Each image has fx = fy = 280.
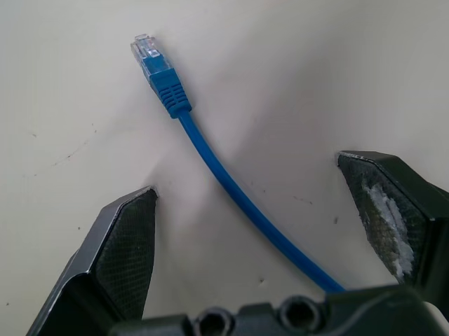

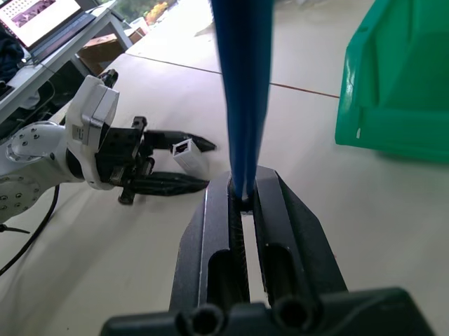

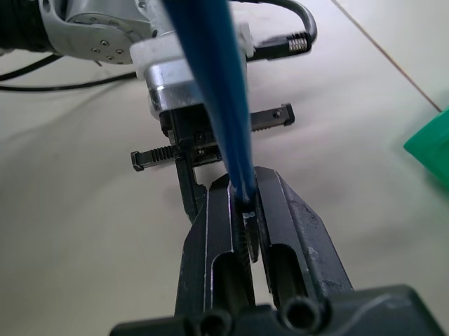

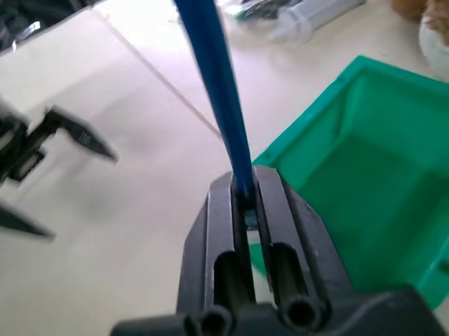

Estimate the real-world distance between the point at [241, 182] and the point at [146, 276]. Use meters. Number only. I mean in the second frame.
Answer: 0.195
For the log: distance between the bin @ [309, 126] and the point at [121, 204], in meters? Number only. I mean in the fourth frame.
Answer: 0.187
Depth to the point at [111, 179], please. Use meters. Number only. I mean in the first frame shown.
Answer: 0.109
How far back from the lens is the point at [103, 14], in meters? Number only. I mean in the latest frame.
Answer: 0.529
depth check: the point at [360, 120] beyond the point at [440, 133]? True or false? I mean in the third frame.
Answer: True.
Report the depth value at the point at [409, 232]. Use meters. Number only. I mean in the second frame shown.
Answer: 0.178
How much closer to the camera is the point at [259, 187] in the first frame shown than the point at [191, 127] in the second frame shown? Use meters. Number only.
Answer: 0.236
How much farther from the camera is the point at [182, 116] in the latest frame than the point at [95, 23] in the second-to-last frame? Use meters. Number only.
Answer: 0.158
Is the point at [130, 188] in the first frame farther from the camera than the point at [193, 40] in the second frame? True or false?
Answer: False.
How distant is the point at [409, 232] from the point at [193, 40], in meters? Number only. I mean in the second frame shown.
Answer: 0.494
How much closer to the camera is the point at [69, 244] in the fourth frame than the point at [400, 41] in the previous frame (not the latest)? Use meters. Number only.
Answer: 0.053
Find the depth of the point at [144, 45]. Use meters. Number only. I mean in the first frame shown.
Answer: 0.119
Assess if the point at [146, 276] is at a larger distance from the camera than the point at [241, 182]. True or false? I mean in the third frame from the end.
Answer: True.
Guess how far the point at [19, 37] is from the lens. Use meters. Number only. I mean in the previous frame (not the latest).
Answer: 0.188
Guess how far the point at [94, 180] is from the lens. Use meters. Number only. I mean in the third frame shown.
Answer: 0.220
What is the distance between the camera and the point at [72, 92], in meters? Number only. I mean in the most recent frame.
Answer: 0.392
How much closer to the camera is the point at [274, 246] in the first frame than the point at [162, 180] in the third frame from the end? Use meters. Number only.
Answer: 0.174
